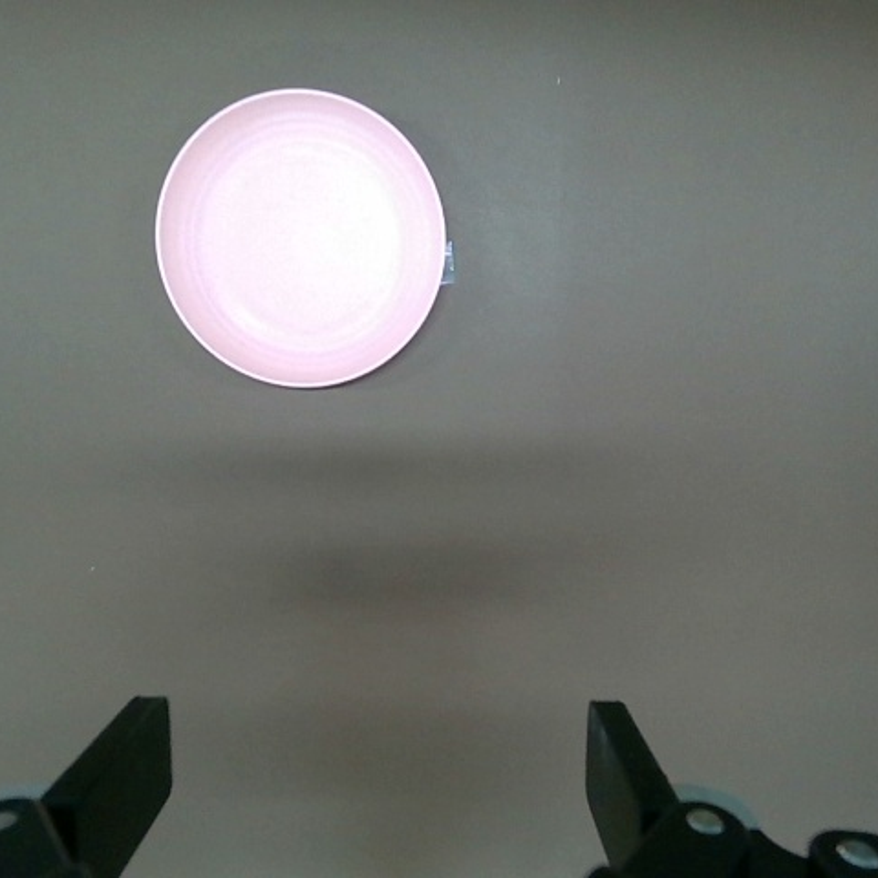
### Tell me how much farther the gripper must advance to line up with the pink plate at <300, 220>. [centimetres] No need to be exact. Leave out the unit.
35

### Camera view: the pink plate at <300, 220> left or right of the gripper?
left

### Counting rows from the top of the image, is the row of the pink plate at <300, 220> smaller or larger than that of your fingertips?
smaller

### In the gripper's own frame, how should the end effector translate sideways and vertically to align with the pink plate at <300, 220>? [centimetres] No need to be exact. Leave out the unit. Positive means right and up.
(-8, 19)

